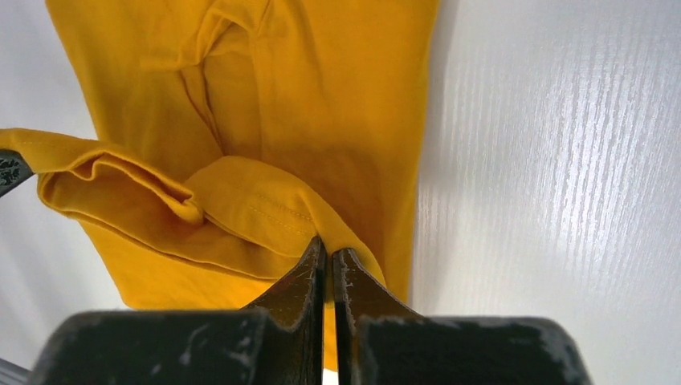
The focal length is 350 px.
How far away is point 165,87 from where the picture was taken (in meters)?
0.201

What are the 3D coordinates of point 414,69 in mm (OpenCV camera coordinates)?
(31, -53, 147)

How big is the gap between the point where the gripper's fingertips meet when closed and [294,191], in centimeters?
2.7

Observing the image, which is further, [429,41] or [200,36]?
[200,36]

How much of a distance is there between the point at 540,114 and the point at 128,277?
0.273 metres

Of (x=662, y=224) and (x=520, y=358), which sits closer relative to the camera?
(x=520, y=358)

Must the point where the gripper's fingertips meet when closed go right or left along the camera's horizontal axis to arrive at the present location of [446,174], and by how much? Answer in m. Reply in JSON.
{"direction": "right", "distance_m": 0.055}

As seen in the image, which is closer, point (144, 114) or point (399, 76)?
point (399, 76)

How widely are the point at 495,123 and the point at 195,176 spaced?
14.4 cm

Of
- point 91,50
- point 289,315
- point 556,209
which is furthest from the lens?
point 91,50

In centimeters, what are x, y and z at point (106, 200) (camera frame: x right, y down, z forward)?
(-10.8, 0.3, 15.9)

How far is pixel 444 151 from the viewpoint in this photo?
0.535 feet

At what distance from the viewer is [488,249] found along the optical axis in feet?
0.571

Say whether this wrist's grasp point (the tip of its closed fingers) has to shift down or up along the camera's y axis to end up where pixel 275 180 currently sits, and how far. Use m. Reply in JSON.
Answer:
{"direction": "up", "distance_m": 0.027}

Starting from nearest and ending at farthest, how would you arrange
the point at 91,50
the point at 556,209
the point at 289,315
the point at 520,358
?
1. the point at 520,358
2. the point at 289,315
3. the point at 556,209
4. the point at 91,50

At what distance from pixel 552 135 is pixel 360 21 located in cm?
9.4

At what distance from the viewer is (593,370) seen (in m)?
0.179

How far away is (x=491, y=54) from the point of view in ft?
0.461

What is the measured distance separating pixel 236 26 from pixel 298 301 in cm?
14.3

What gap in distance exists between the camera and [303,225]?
0.144 m

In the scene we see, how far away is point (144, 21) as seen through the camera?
0.187 m

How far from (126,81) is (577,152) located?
0.248m

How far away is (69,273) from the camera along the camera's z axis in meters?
0.346

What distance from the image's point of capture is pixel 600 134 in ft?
0.452

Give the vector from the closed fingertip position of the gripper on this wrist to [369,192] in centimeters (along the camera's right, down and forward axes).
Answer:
(1.8, -2.1, 3.0)

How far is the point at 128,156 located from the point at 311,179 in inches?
3.38

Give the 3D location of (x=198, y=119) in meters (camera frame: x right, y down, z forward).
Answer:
(-0.083, -0.044, 0.201)
